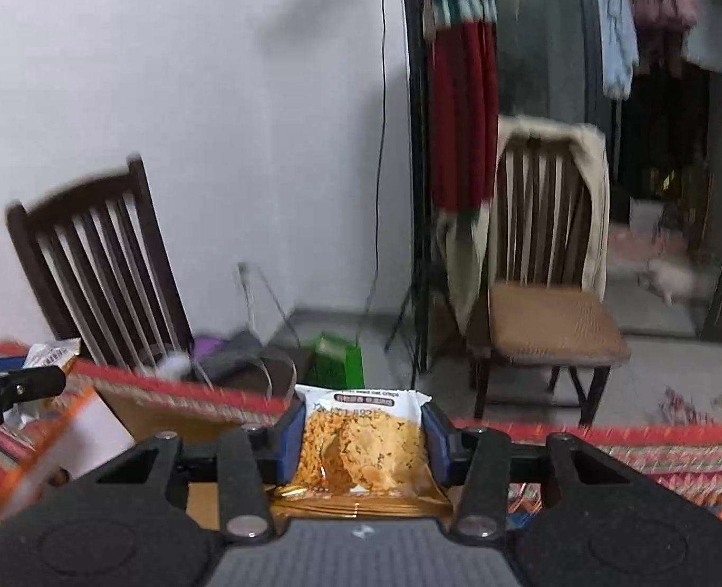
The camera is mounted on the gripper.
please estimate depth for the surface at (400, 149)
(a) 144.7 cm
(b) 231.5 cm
a
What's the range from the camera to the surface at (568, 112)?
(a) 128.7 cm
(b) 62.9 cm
a
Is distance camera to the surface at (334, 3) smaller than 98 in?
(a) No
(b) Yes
b
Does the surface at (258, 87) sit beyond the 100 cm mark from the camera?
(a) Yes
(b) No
a
